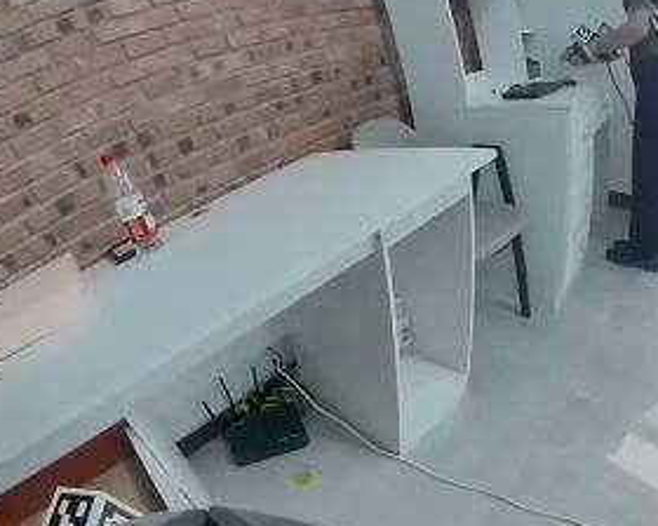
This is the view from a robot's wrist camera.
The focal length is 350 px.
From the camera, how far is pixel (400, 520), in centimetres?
About 78.4 centimetres.
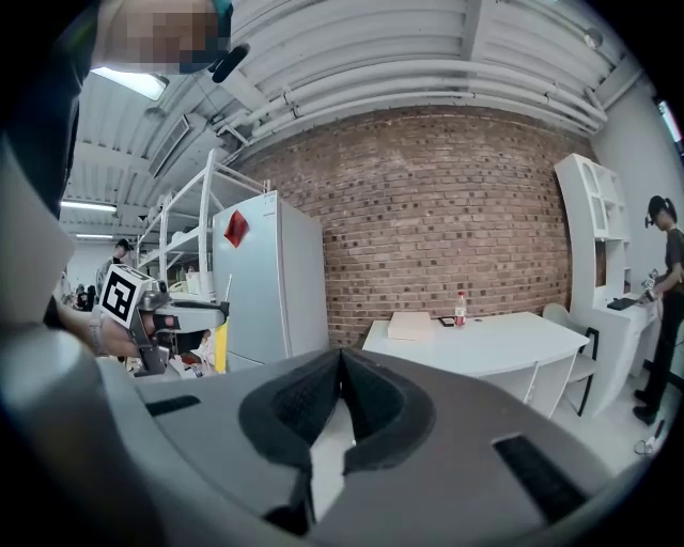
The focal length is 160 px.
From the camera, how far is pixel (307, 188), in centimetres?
About 128.2 centimetres.
